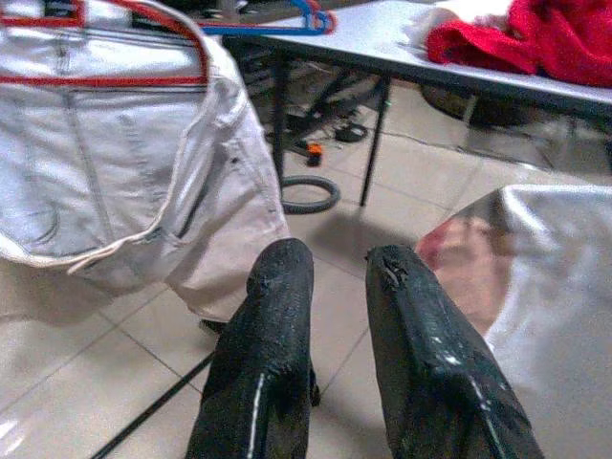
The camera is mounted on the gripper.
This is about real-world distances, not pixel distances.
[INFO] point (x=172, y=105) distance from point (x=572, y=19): 0.502 metres
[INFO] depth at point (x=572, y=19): 0.483 metres
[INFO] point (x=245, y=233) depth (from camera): 0.424 metres
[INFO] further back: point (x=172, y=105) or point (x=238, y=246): Point (x=238, y=246)
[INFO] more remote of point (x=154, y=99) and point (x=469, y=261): Point (x=154, y=99)
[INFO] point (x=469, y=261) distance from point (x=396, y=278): 0.234 metres
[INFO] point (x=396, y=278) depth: 0.074 metres
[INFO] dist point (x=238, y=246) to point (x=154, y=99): 0.171 metres
